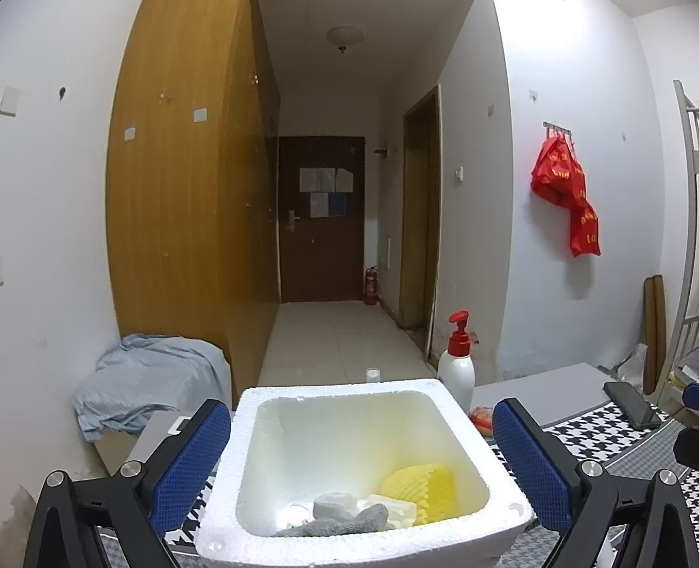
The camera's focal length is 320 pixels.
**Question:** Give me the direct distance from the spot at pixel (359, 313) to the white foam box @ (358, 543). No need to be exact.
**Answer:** Roughly 11 ft.

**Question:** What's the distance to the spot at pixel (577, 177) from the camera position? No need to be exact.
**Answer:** Roughly 4 ft.

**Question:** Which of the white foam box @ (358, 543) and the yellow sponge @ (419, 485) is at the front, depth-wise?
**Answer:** The white foam box.

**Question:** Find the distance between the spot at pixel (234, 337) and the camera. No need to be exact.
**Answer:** Roughly 5 ft.

